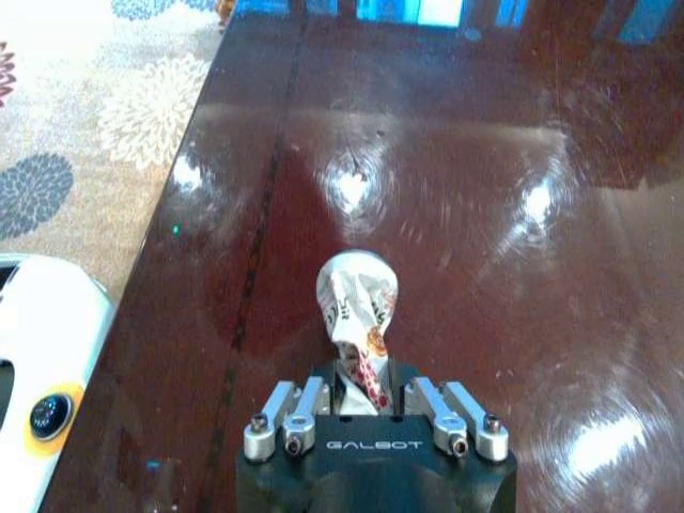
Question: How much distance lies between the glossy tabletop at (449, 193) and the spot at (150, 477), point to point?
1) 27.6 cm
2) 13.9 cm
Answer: 1

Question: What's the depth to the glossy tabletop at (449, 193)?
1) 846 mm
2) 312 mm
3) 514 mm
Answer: 2

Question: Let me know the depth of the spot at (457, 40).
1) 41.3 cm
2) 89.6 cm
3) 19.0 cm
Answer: 1

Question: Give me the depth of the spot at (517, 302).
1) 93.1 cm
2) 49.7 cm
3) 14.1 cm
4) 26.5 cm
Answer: 4

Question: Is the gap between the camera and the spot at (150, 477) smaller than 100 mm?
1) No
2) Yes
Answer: 1

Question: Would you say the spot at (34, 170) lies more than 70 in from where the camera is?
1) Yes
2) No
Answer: 2

